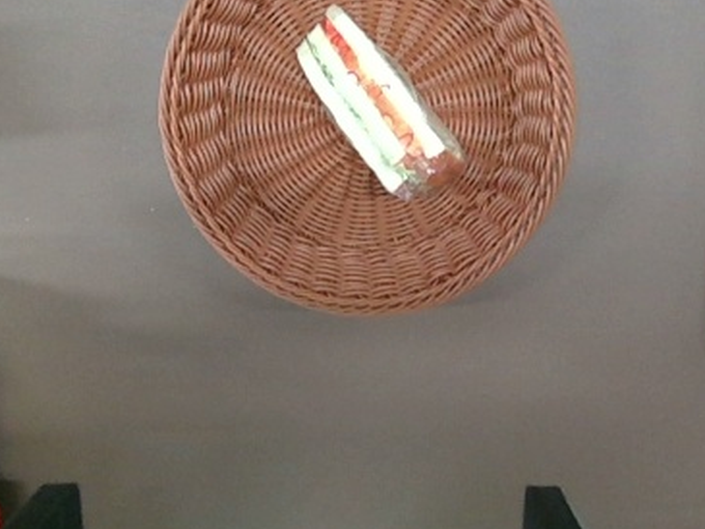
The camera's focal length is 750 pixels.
estimated depth of the basket at (246, 197) - 585 millimeters
line length the sandwich at (379, 105) to the spot at (143, 76) - 212 millimeters
measured depth of the sandwich at (379, 105) - 471 millimeters
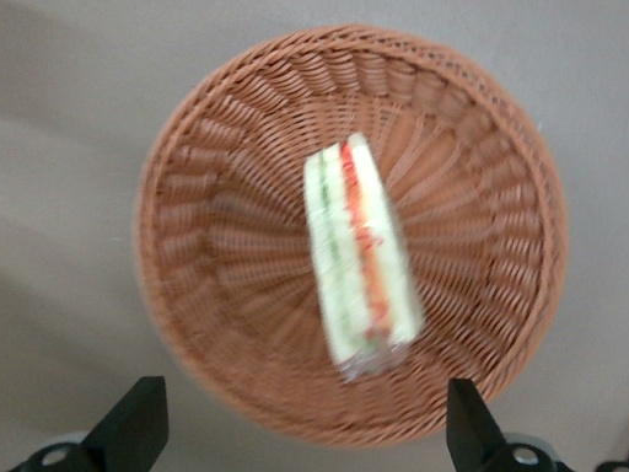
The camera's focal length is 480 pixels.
estimated depth of the spot at (419, 47) - 284 millimeters
line length the spot at (85, 282) to the basket at (208, 154) - 166 millimeters
measured depth of the spot at (548, 200) - 291 millimeters
